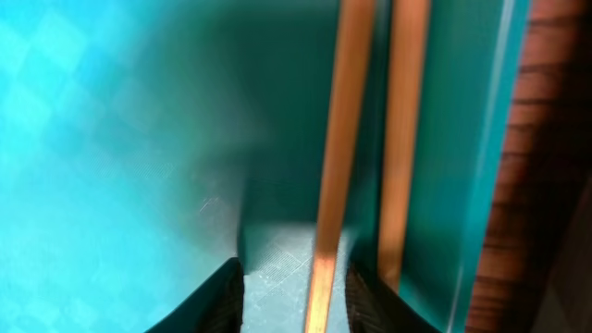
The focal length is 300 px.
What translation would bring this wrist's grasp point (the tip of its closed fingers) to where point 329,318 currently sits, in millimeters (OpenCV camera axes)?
(12, 17, 6)

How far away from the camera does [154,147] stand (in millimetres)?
89

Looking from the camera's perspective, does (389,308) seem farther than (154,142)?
No

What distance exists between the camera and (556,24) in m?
0.068

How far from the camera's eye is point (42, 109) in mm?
89

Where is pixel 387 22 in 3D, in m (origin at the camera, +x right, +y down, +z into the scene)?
(0.022, -0.033, 0.070)

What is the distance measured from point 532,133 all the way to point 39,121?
0.459 ft

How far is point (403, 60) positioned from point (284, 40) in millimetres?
28

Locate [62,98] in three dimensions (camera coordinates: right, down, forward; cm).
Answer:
(-6.8, -2.0, 8.7)

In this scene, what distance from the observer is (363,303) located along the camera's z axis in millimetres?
73

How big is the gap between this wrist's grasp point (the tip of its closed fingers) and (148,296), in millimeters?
56

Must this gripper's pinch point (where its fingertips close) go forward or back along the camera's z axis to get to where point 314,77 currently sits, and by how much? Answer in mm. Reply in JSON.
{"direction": "back", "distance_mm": 19}

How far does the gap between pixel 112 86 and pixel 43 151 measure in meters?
0.034

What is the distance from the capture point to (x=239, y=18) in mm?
74

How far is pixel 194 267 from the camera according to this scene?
0.334 feet

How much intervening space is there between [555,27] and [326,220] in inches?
2.76

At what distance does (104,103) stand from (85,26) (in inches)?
0.80

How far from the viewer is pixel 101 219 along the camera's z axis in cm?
10.0

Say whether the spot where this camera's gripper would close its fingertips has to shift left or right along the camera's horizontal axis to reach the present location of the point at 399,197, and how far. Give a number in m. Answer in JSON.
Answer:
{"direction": "right", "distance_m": 0.028}

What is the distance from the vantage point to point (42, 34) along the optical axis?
8.2 centimetres

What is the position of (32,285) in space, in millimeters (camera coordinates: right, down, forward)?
(-100, 46, 114)

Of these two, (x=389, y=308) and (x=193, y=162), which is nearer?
(x=389, y=308)

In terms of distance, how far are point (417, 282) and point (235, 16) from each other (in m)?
0.083

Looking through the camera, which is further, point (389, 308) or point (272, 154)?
point (272, 154)

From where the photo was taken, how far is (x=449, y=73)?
0.208 ft
